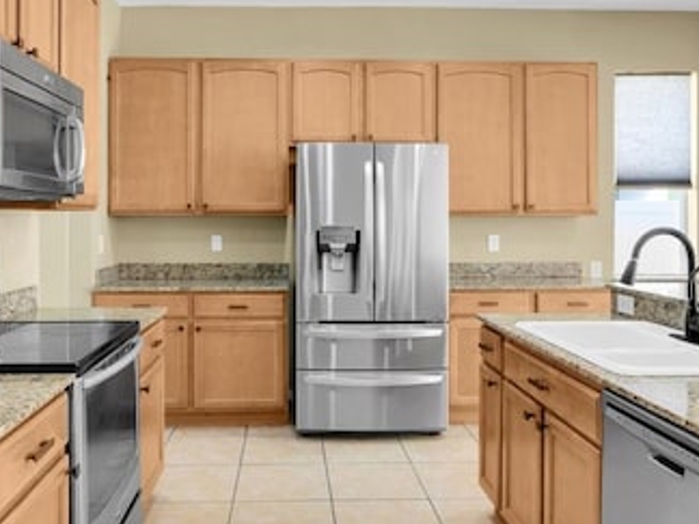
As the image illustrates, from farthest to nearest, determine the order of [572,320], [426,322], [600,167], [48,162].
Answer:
[600,167] → [426,322] → [572,320] → [48,162]

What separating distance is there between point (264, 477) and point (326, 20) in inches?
121

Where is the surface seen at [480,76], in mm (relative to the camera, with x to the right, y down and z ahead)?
(852, -1221, 4770)

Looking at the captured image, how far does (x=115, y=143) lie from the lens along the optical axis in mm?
4650

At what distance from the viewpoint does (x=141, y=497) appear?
2.85 metres

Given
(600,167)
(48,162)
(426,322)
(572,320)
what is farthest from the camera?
(600,167)

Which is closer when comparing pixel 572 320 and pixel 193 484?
pixel 572 320

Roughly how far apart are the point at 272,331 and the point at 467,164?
167cm

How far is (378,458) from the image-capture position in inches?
158

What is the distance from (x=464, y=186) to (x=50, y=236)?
2.58m

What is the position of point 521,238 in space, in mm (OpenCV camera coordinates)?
(1220, -173, 5233)

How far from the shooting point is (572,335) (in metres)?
2.75

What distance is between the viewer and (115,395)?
237cm

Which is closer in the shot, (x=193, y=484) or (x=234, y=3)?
(x=193, y=484)

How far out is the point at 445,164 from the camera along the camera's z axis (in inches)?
169

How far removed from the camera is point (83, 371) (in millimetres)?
2036

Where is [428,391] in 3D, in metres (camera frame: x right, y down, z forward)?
(0.46, 0.76, 4.34)

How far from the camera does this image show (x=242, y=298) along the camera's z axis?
4.43 m

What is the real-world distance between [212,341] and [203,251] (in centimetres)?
83

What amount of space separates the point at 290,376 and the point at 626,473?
9.40 feet

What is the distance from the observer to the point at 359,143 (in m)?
4.37

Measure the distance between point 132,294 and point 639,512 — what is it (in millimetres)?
3286

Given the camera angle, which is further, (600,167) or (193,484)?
(600,167)
